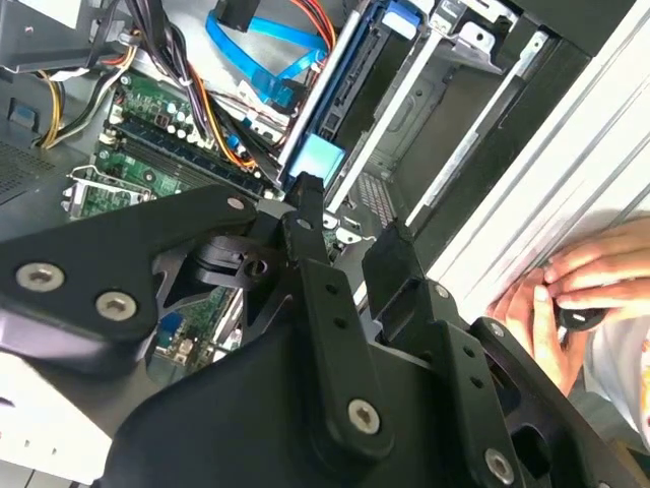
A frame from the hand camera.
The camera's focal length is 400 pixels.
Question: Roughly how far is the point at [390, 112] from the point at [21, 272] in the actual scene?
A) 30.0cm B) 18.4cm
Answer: B

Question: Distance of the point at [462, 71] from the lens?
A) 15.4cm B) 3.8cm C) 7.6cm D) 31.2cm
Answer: D

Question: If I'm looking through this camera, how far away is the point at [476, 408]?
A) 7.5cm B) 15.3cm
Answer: A

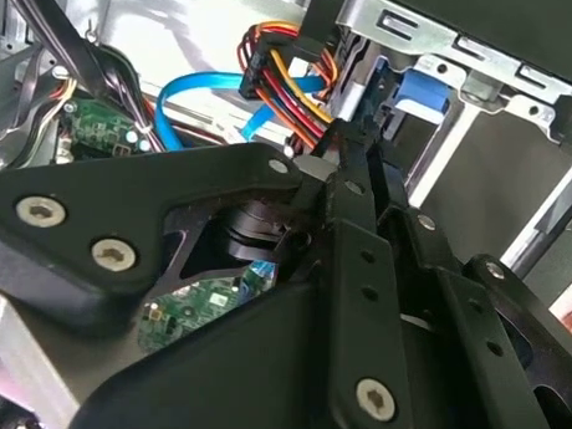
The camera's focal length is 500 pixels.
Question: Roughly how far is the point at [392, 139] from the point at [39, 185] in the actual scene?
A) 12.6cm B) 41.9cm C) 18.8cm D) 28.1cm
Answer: A

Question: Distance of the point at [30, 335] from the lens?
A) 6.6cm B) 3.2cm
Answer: A

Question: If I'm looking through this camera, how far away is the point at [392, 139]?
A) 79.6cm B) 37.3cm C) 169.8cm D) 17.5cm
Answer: D

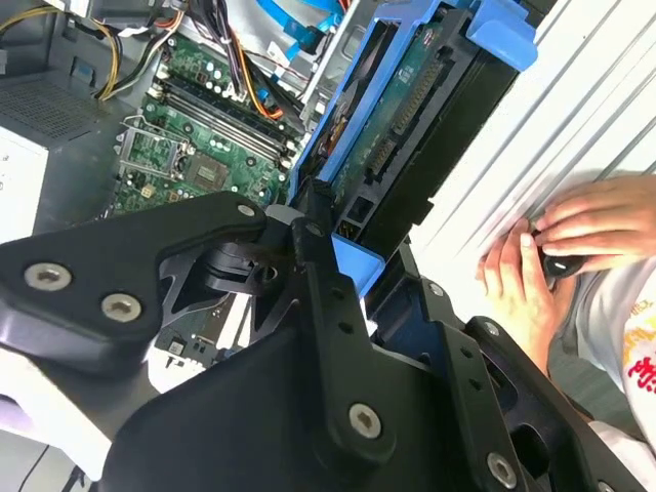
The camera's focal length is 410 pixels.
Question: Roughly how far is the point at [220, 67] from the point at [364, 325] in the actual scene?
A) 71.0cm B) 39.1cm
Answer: B

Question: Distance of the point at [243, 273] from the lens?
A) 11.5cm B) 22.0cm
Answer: A

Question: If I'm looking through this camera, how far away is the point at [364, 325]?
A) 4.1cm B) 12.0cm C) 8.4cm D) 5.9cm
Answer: C

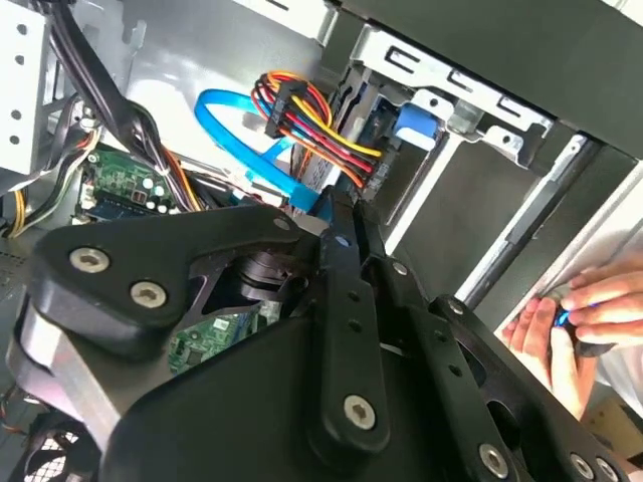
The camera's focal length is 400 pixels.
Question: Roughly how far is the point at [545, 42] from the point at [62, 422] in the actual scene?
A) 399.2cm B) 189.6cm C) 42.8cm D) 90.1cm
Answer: C

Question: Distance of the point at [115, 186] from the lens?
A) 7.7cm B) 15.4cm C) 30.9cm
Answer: C

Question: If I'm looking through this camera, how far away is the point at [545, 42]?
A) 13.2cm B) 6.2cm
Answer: A

